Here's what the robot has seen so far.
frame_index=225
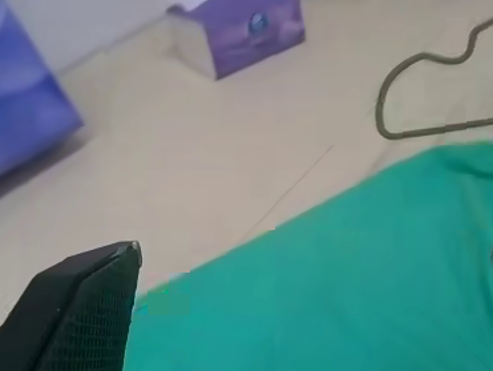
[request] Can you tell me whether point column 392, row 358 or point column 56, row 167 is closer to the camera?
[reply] point column 392, row 358
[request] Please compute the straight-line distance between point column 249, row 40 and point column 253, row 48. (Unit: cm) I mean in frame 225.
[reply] 1.0
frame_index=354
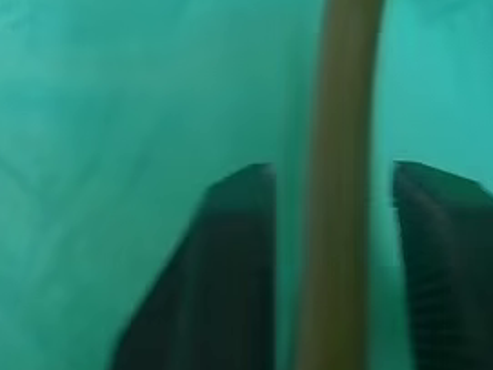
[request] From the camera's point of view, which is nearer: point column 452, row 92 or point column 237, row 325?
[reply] point column 237, row 325
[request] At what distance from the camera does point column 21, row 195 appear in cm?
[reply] 13.4
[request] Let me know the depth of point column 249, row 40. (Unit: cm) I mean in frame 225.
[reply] 55.9
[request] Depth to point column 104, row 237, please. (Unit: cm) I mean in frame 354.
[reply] 13.3
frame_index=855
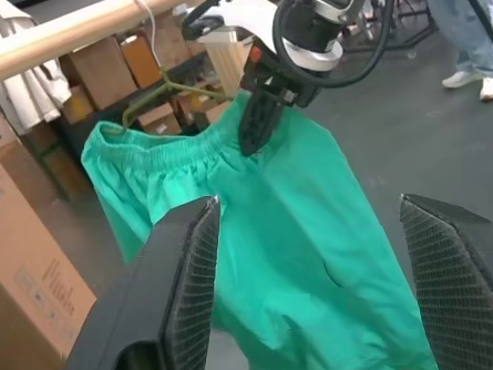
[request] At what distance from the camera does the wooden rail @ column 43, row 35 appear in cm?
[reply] 40.4
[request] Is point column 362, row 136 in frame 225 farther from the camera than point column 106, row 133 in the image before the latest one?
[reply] yes
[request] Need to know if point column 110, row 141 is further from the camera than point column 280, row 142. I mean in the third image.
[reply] yes
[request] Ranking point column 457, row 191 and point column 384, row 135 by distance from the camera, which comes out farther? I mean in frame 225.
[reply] point column 384, row 135
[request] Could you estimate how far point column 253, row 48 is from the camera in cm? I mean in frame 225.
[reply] 56.4
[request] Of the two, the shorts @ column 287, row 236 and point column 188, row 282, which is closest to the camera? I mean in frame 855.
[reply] point column 188, row 282
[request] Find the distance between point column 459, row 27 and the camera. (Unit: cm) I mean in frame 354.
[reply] 14.5
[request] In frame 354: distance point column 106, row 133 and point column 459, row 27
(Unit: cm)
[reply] 7.5
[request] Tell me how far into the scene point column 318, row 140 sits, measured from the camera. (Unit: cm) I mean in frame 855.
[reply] 36.7
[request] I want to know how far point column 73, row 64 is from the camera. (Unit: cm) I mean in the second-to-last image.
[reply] 14.5
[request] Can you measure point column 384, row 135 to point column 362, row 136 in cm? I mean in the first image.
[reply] 1.7
